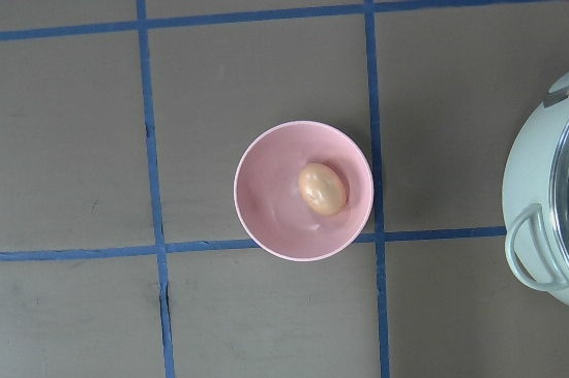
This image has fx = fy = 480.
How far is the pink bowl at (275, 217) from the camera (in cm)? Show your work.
Physical size ≈ 13.4 cm
Edge pixels: (303, 121), (303, 260)
Apparent size = 260 - 121 = 139 px
Distance = focal length · physical size / apparent size = 480 · 13.4 / 139 = 46.3 cm
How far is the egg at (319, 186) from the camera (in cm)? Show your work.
Physical size ≈ 5.8 cm
Edge pixels: (302, 169), (342, 209)
Apparent size = √((342 - 302)² + (209 - 169)²) = 57 px
Distance = focal length · physical size / apparent size = 480 · 5.8 / 57 = 48.8 cm
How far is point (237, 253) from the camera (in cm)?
52.4
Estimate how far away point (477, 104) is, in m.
0.50
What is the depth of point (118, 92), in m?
0.51
